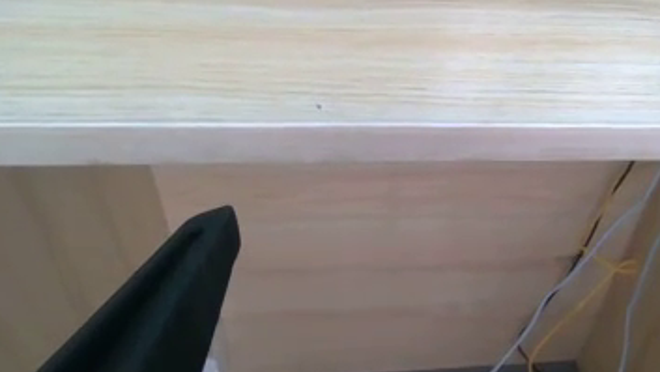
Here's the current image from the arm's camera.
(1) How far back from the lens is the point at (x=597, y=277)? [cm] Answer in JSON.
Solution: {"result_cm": 106}
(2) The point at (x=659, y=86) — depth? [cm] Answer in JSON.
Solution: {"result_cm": 24}
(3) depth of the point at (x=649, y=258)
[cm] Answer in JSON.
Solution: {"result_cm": 94}
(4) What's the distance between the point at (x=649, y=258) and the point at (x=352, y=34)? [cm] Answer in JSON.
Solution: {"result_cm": 85}
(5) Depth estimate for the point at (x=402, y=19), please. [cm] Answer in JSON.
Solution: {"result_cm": 29}
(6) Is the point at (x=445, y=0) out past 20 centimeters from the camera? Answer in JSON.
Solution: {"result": true}
